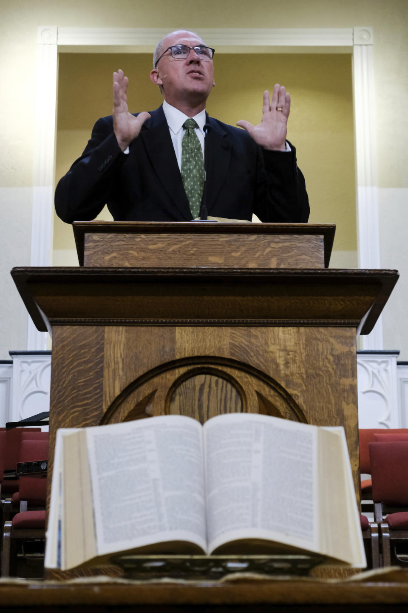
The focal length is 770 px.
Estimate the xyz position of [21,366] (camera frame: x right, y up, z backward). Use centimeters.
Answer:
(-158, -52, -665)

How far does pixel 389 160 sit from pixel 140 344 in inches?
270

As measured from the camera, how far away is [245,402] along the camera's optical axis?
1.32 m

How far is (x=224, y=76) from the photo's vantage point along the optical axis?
33.8 ft

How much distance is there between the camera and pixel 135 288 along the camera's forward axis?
4.42 ft

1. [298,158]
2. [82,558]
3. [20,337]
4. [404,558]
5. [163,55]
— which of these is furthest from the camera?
[298,158]

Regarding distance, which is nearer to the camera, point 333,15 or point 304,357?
point 304,357

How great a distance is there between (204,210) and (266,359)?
48 cm

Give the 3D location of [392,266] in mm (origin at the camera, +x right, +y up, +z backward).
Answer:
(1834, 391, -7461)

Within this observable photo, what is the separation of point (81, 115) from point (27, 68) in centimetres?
260

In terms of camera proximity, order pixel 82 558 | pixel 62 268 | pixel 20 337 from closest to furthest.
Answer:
pixel 82 558, pixel 62 268, pixel 20 337

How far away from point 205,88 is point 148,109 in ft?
28.0

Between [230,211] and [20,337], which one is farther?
[20,337]

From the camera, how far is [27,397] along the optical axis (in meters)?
6.53

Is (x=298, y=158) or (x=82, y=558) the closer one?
(x=82, y=558)

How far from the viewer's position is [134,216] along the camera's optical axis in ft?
6.02

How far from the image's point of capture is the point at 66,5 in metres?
8.05

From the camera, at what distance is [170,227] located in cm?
147

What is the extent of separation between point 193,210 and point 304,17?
6887 mm

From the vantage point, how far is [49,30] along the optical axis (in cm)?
795

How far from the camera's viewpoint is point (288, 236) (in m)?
1.48

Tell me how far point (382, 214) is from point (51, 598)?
7350 millimetres

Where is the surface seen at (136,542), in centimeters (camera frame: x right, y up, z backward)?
(-8, -27, -87)
